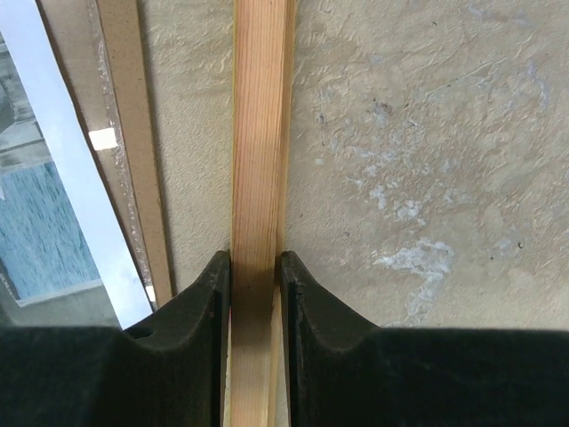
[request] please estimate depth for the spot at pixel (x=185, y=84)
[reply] Around 131 millimeters.
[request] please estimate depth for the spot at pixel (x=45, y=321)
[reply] Around 142 millimeters.
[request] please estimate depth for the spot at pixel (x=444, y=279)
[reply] Around 168 millimeters.
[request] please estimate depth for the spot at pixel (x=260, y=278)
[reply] Around 138 millimeters.
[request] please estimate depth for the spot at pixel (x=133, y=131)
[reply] Around 131 millimeters.
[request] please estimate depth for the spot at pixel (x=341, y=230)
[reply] Around 155 millimeters.
